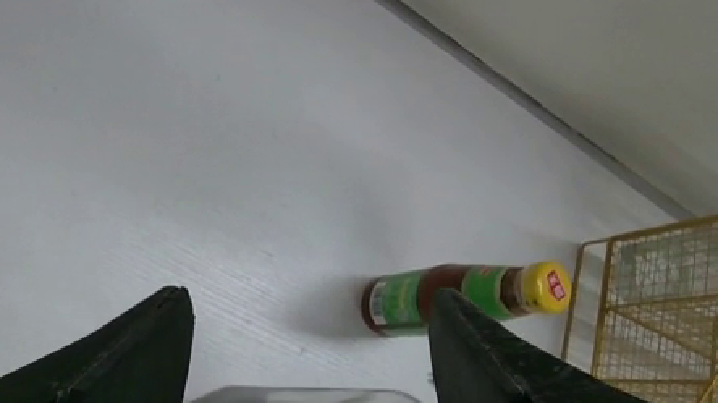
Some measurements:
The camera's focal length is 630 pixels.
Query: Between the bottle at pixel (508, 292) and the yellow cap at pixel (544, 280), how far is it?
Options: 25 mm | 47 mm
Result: 25 mm
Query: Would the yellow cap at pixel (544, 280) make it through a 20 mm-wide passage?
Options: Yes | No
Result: No
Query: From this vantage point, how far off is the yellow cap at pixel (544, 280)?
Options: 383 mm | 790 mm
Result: 383 mm
